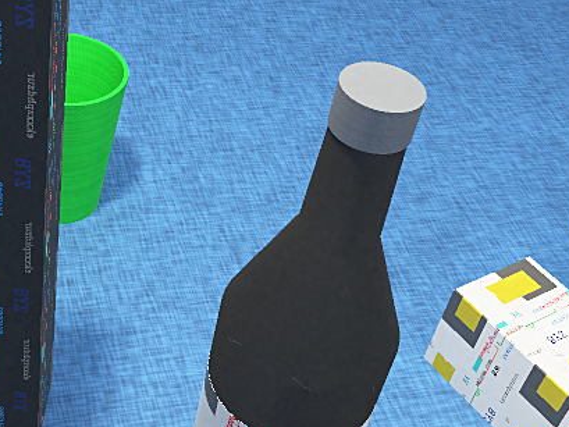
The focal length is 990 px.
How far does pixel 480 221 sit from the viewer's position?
0.80 m

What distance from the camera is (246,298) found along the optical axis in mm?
393

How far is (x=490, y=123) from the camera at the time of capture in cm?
90.6

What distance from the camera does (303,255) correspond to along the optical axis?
0.37 metres

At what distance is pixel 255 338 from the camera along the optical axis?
1.270 feet

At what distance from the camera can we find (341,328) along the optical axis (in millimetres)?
379

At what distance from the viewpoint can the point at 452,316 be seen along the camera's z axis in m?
0.64

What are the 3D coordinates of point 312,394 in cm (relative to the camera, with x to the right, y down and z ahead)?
(1.1, 7.1, 38.7)

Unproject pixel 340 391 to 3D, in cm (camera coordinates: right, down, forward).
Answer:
(2.2, 7.0, 38.9)

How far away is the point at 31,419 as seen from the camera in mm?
534
